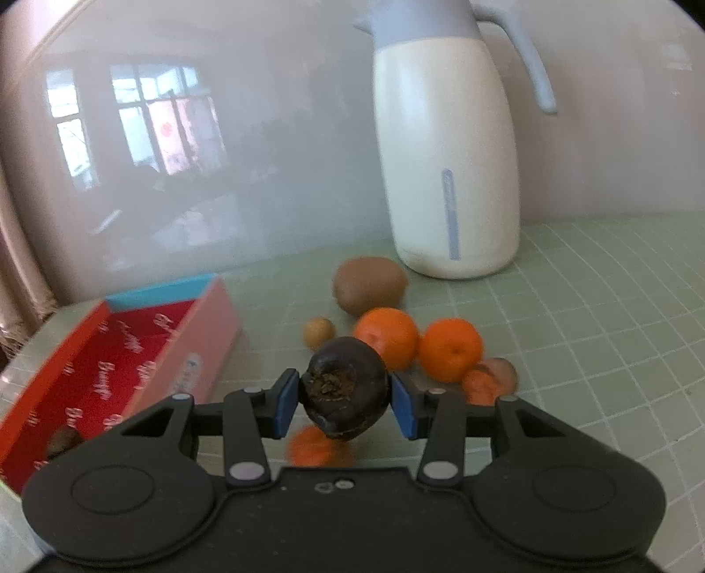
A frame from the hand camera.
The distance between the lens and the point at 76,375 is 9.3 inches.
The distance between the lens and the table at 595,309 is 8.1 inches.
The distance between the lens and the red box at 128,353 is 11.5 inches.
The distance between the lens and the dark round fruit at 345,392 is 4.5 inches.
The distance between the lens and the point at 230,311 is 10.9 inches.
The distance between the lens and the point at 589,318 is 7.8 inches.
